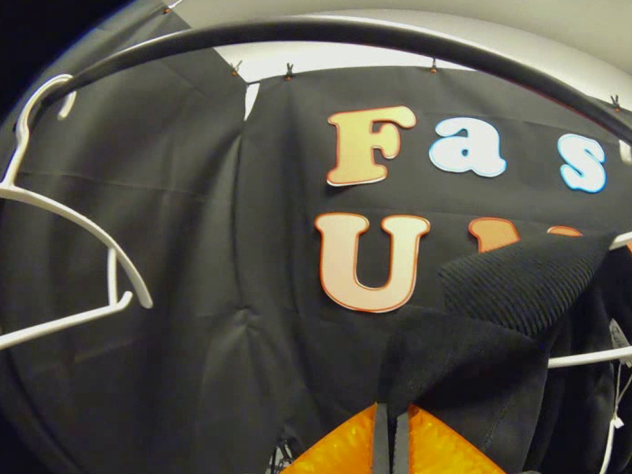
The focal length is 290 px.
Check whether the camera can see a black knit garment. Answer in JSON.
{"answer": true}
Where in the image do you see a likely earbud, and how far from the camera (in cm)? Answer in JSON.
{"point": null, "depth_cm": null}
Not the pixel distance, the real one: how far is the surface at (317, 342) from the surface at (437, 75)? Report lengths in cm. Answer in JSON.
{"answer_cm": 114.6}
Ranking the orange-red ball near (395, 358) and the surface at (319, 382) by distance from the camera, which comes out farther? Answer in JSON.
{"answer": null}
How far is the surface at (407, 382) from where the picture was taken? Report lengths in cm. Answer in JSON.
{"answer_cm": 11.4}
